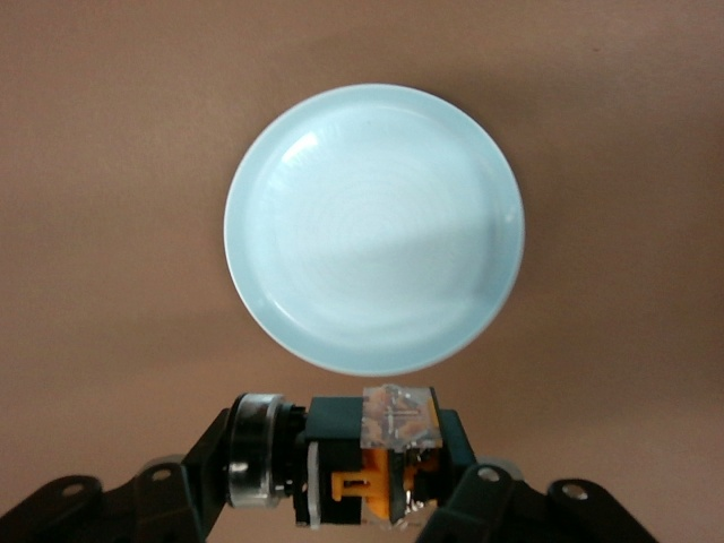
Q: Which of the spot at <138, 27> and the spot at <44, 522> is the camera farther from?
A: spot at <138, 27>
Q: does the spot at <571, 151> exceed 20 cm in distance from the camera
True or false?
A: True.
Q: Would you say the spot at <16, 208> lies more than 50 cm from where the camera is? True or false?
A: False.
Q: Tell me the distance between the camera and the spot at <315, 148>. Report lengths in centimeters. Leave out the unit.
A: 26.3
Q: How far do you reckon the spot at <315, 148> is from the spot at <16, 208> (centimeters)? Leave out the unit.
A: 19.9
Q: What distance is the spot at <563, 251> from the camera at (centimeters)? Leave out the unit.
A: 29.3
Q: Estimate the camera's range to the spot at <146, 80>. Report lengths in centimeters. Leave out the unit.
A: 25.7
